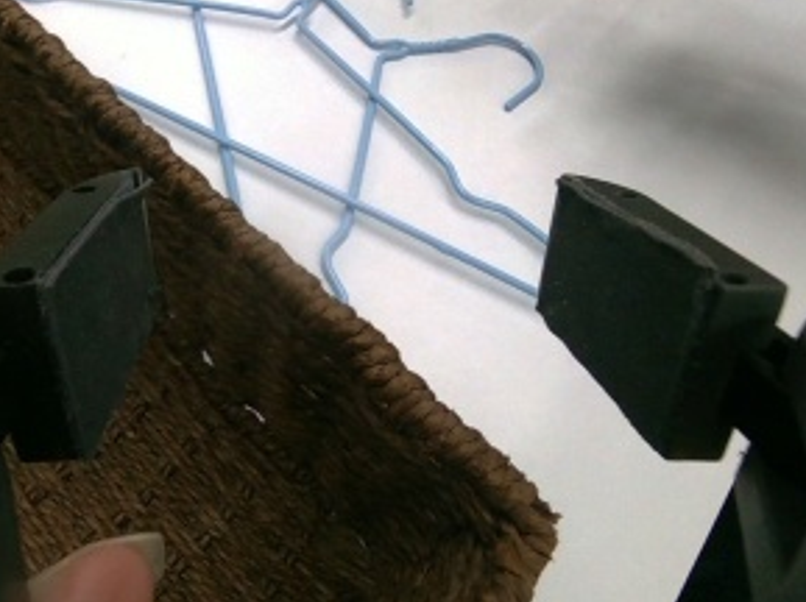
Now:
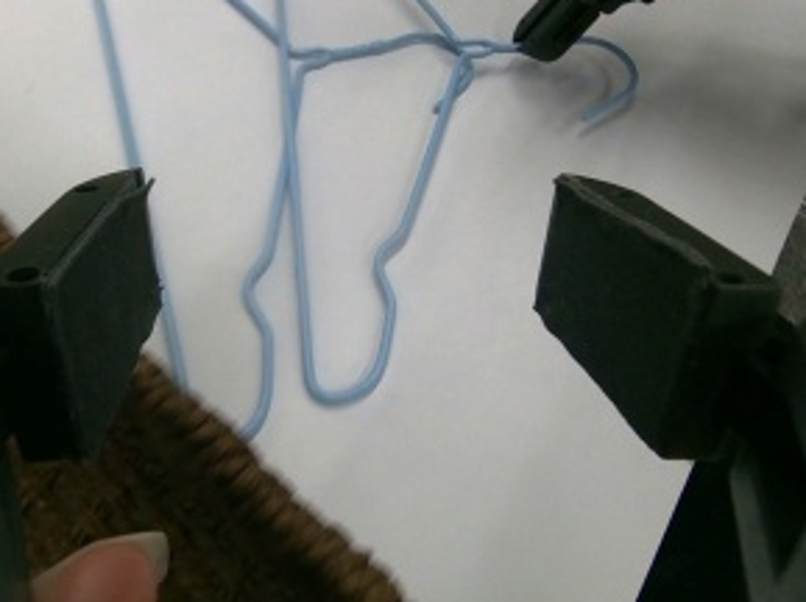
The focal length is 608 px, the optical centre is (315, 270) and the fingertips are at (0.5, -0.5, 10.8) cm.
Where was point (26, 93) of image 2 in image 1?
[121, 59]
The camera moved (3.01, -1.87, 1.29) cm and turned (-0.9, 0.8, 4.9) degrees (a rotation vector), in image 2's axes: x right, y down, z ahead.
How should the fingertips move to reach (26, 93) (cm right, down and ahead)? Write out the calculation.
Same point in image 1: (121, 59)
Lens distortion: small
Without the rotation = (121, 59) rotated by (0.9, -0.8, -4.9) degrees = (93, 65)
Disparity in x = 93 - 26 = 67 px
Pixels from centre = 93 - 315 = -222 px
Depth = (focal length * move right - pixels from centre * move ahead) / disparity = (608 * 3.01 - (-222) * 1.29) / 67 = (1830.08 - (-286.38)) / 67 = 2116.46 / 67 = 31.6 cm
Right of the camera = (x - centre x) * depth / focal length = (26 - 315) * 31.6 / 608 = -15.0 cm
Down from the camera = (y - centre y) * depth / focal length = (93 - 270) * 31.6 / 608 = -9.2 cm
Offset = (right, down, depth) - fingertips = (-15.0, -9.2, 31.6) - (0.5, -0.5, 10.8) = (-15.5, -8.7, 20.8) cm
Is that point where the fingertips would close? no
